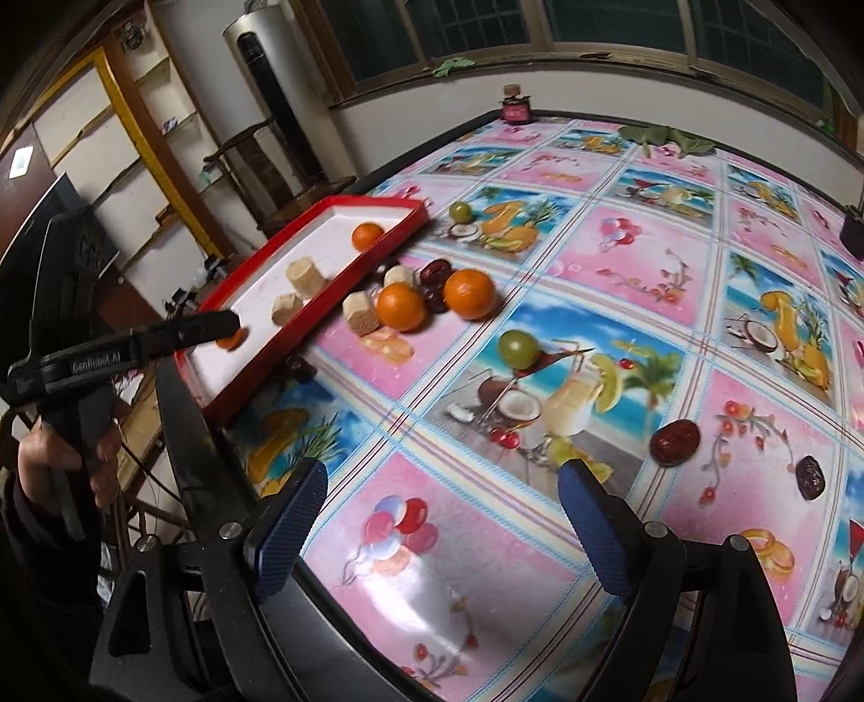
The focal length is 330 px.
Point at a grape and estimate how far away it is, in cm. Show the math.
Pixel: (517, 347)
Edges: (503, 333), (532, 363)
Apparent size = √((532 − 503)² + (363 − 333)²) = 42 px
Actual size ≈ 2.5 cm
Depth = focal length × actual size / apparent size = 330 × 2.5 / 42 = 19.6 cm
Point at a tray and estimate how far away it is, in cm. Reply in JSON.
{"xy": [328, 223], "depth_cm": 42.5}
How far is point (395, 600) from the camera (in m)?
0.140
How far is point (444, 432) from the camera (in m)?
0.193
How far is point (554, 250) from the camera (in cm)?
26.2
